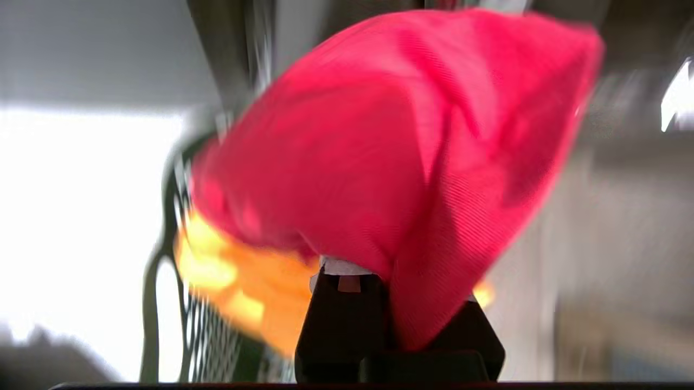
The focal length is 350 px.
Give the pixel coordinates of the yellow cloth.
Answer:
[255,292]

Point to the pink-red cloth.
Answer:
(379, 135)

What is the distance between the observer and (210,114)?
0.616m

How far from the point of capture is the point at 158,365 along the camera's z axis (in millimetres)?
571
